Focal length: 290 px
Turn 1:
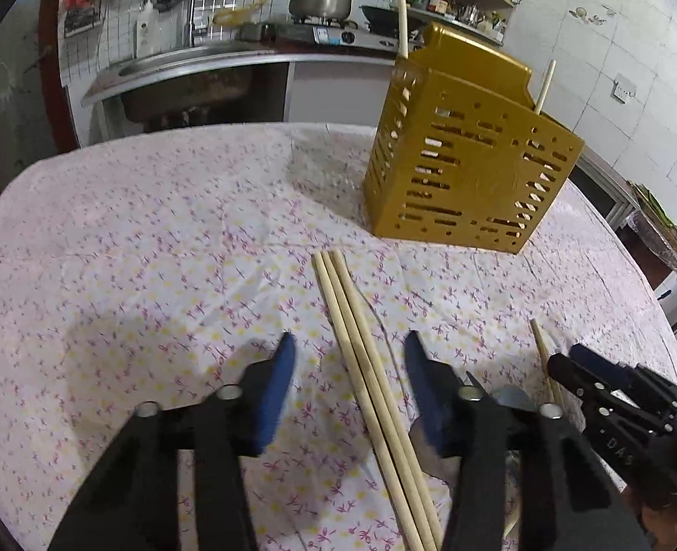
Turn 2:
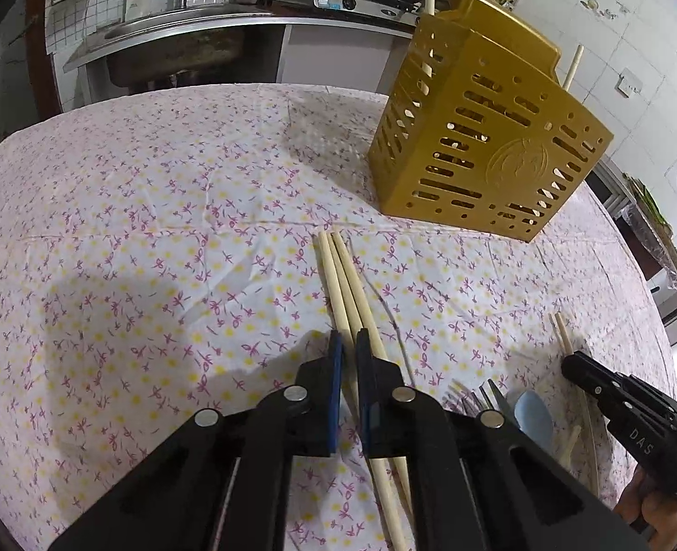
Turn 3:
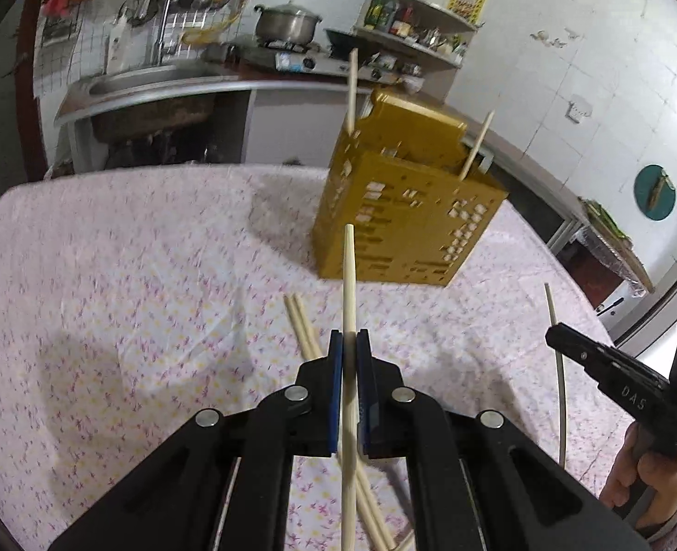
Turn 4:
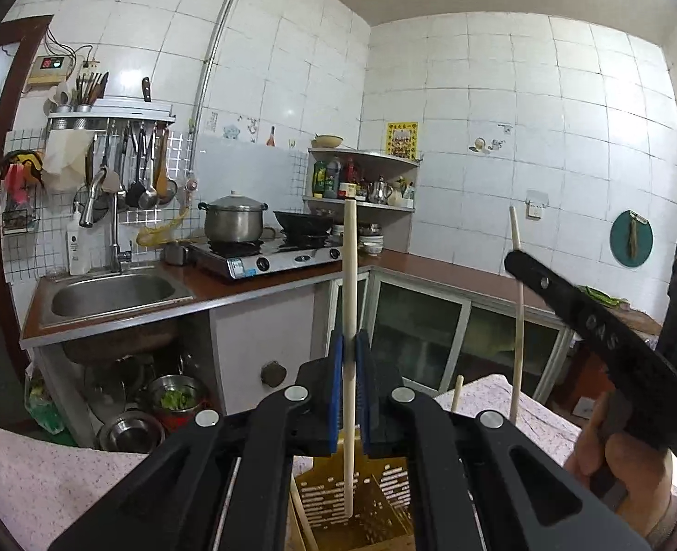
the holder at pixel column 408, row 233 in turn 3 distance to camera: 0.245 m
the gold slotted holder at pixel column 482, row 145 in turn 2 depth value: 0.139 m
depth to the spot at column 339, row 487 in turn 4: 0.196 m
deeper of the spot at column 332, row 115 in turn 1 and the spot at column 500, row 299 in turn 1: The spot at column 332, row 115 in turn 1
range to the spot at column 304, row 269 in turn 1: 0.184 m
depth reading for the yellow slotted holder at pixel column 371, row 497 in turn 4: 0.200 m
